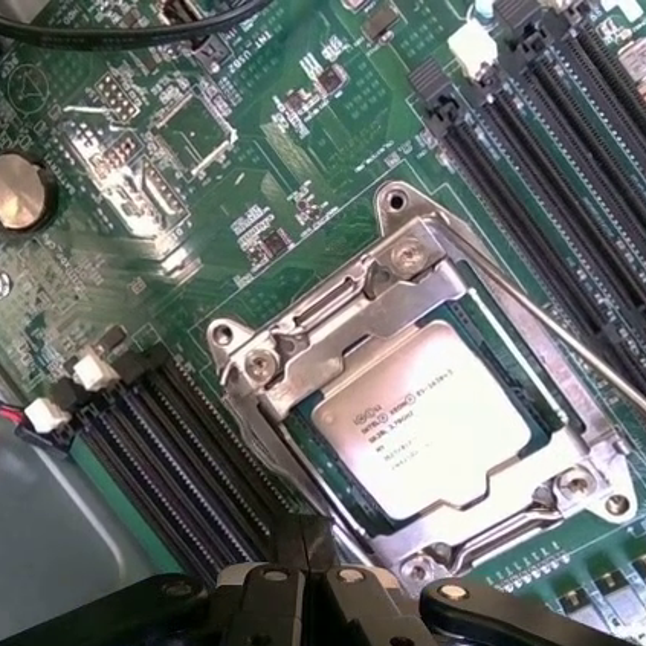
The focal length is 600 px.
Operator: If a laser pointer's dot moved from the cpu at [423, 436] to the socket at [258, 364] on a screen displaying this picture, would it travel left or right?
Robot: left
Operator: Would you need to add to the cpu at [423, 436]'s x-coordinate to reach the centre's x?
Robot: no
